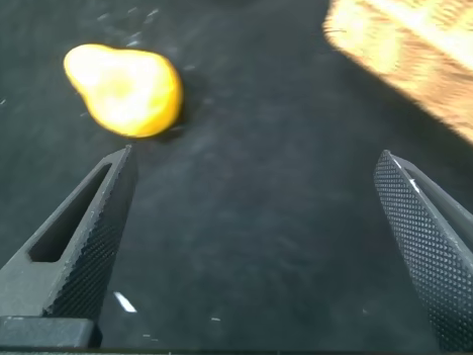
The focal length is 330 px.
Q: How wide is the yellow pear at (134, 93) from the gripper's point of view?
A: 8.0 cm
